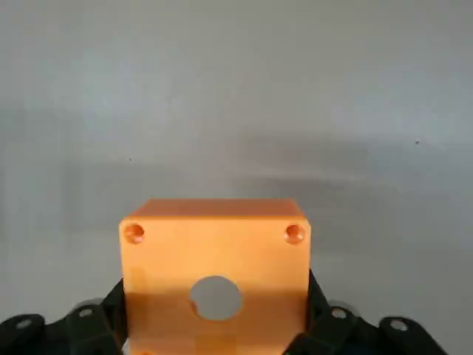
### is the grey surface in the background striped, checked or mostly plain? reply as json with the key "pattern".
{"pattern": "mostly plain"}

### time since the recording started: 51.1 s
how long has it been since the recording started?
it's been 51.1 s since the recording started.

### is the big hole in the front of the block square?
no, the big hole is round.

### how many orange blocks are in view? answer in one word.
one

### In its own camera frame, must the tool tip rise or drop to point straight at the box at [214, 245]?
up

